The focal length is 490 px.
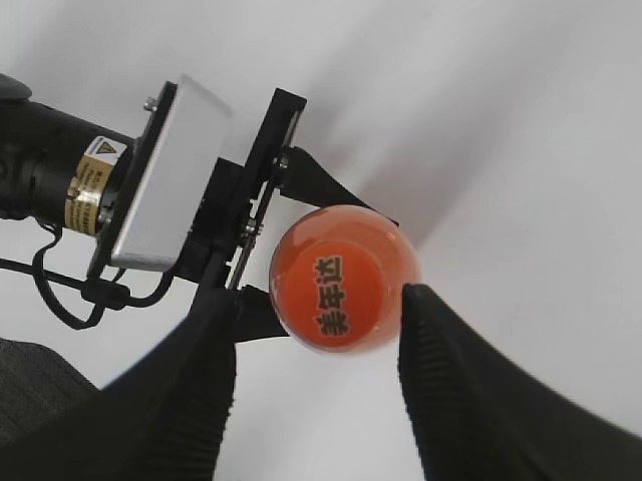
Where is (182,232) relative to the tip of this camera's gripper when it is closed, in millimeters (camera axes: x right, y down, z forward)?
(-51, -21, 61)

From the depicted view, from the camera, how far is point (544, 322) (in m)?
0.350

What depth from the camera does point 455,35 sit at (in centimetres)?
36.9

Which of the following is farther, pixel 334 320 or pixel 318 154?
pixel 318 154

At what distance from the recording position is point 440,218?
363 mm

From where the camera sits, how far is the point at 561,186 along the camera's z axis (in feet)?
1.159

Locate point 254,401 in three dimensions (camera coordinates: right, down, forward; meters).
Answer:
(-0.052, 0.136, 0.375)

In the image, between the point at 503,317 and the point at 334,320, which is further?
the point at 503,317

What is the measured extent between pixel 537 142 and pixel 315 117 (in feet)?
0.536

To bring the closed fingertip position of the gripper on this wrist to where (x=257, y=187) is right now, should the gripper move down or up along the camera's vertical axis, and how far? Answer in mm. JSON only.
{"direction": "up", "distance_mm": 43}

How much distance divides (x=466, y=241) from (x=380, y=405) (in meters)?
0.136

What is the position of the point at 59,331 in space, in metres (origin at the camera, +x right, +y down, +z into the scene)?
(-0.210, 0.087, 0.396)

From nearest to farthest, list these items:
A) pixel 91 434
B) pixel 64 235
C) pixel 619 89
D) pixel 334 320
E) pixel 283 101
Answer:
pixel 91 434 < pixel 334 320 < pixel 283 101 < pixel 619 89 < pixel 64 235

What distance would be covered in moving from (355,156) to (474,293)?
5.25 inches

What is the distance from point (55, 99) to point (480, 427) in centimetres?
43.8

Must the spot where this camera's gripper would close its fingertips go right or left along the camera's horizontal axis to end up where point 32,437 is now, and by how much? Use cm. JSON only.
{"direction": "left", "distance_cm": 3.7}

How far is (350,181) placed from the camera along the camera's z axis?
1.225ft

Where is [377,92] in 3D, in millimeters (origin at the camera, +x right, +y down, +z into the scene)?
(41, -98, 375)

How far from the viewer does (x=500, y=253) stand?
1.169 ft

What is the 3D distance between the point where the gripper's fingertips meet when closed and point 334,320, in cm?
1.4

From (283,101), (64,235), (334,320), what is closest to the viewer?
(334,320)

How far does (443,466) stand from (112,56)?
0.412 metres

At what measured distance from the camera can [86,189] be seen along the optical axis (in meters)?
0.233

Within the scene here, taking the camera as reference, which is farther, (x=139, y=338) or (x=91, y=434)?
(x=139, y=338)

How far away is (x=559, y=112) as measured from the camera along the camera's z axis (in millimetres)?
356

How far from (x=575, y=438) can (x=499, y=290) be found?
30.8cm

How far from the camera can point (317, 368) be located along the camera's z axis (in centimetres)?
37.0
